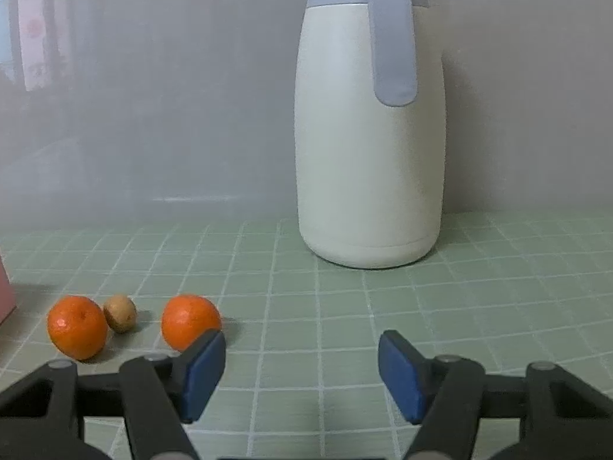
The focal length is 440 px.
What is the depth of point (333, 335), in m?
0.28
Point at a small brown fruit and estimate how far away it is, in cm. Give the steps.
Pixel: (120, 312)
Edges: (114, 294), (127, 332)
Size in pixels = √((127 - 114)² + (332 - 294)²) = 40 px
Real size ≈ 2.7 cm
Depth = focal length × real size / size in pixels = 440 × 2.7 / 40 = 29.7 cm
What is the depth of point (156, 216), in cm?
48.2
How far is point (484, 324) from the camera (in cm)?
27.8
